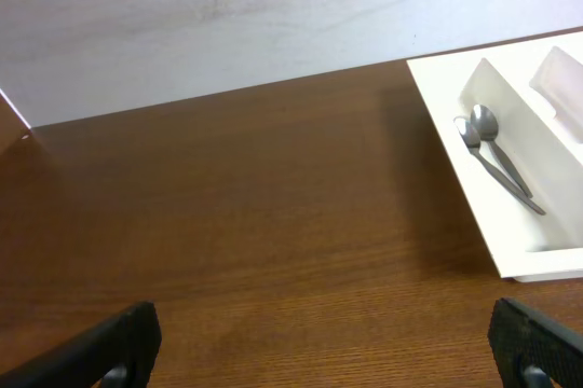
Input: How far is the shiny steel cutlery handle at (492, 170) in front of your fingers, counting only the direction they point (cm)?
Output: 24.4 centimeters
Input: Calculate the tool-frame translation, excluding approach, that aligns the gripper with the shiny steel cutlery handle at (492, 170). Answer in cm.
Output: right by 16.0 centimeters and down by 5.6 centimeters
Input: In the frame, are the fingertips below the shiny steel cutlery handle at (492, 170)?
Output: yes
